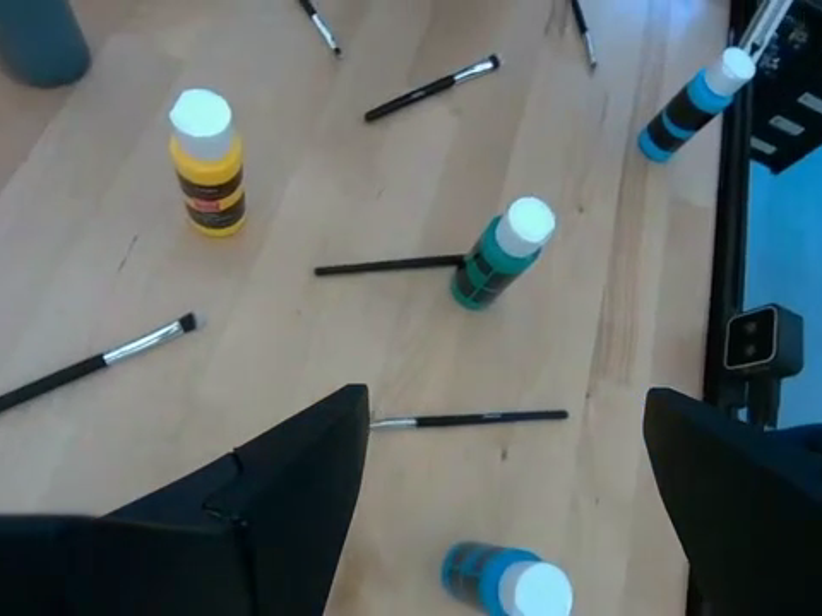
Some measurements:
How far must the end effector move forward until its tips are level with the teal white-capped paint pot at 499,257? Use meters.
Roughly 0.206 meters.

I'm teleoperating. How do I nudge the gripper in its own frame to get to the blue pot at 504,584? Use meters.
0.012 meters right, 0.141 meters down, 0.092 meters forward.

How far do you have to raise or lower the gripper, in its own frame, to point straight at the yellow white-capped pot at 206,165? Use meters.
0.032 meters up.

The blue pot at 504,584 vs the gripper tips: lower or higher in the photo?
Lower.

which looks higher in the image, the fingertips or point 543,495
The fingertips.

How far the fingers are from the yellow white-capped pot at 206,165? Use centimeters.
Roughly 22.8 centimeters.

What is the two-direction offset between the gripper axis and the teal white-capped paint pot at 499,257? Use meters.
0.014 meters right, 0.021 meters down.

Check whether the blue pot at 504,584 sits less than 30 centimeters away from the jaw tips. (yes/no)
yes

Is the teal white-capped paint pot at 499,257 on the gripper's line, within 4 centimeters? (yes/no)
yes

